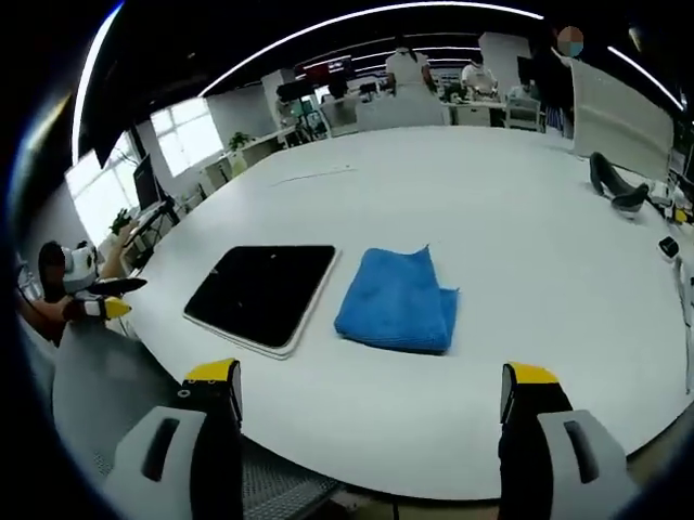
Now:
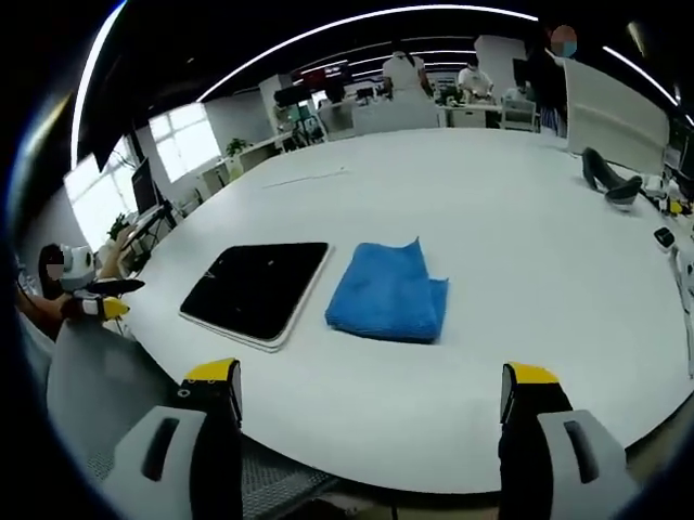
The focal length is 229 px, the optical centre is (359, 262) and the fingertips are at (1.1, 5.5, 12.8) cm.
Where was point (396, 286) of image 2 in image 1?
[406, 294]
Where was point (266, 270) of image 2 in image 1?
[271, 272]
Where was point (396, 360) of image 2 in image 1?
[405, 370]
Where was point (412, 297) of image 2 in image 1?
[422, 306]
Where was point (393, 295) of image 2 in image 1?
[402, 302]
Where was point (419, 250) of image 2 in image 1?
[428, 258]
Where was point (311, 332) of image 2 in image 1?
[320, 340]
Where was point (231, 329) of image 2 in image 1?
[237, 335]
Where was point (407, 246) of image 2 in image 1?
[416, 253]
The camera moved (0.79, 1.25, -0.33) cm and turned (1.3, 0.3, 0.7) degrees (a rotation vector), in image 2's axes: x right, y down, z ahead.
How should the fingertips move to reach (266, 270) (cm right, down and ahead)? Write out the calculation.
In image 1: (271, 272)
Lens distortion: small
Corrected for the turn = (271, 272) rotated by (-1.3, -0.3, -0.7) degrees = (270, 278)
Disparity in y = 278 - 270 = 8 px, too small to triangulate
Depth by eye ~ 29.6 cm
Right of the camera ~ -12.7 cm
Down from the camera ~ 1.0 cm
From the fingertips = (right, down, depth) - fingertips = (-12.7, 1.0, 29.6) - (1.1, 5.5, 12.8) = (-13.8, -4.5, 16.8) cm
If I closed now, would that point be between the fingertips? no
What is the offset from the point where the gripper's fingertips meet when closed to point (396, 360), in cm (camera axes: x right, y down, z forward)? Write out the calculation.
In image 1: (405, 370)
Lens distortion: too large to triangulate
Depth by eye ~ 17.3 cm
Right of the camera ~ 3.0 cm
Down from the camera ~ 8.0 cm
From the fingertips = (right, down, depth) - fingertips = (3.0, 8.0, 17.3) - (1.1, 5.5, 12.8) = (1.9, 2.5, 4.5) cm
If I closed now, would that point be between the fingertips? no
